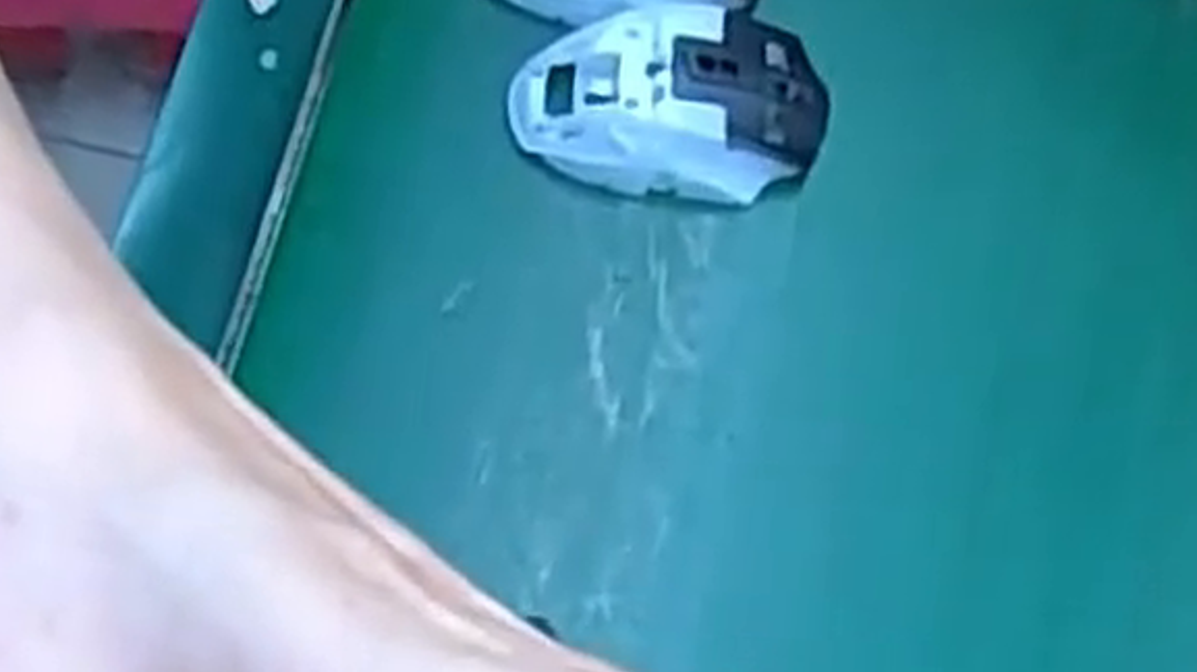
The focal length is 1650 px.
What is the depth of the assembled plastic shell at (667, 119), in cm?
62.7
